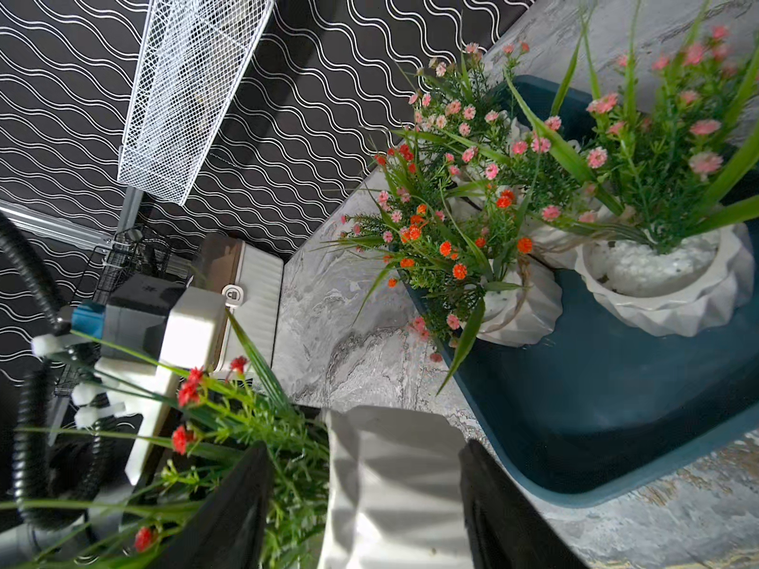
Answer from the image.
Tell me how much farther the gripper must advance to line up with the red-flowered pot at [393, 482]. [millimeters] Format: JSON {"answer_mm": 33}
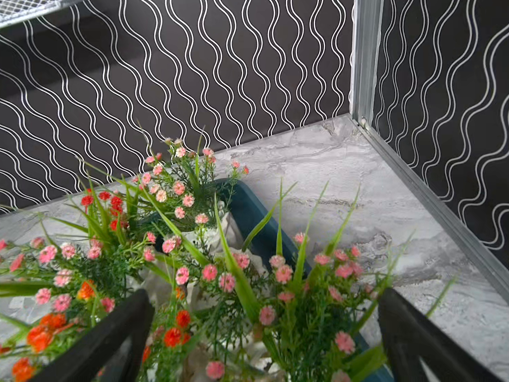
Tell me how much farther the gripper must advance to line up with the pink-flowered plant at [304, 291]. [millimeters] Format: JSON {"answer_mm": 38}
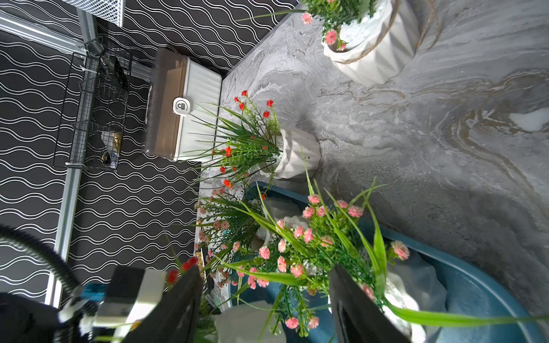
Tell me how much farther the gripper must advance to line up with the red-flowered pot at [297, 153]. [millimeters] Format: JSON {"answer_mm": 214}
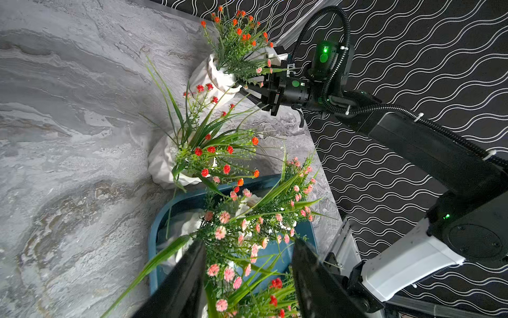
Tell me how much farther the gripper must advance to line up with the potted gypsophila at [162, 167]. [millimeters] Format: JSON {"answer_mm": 153}
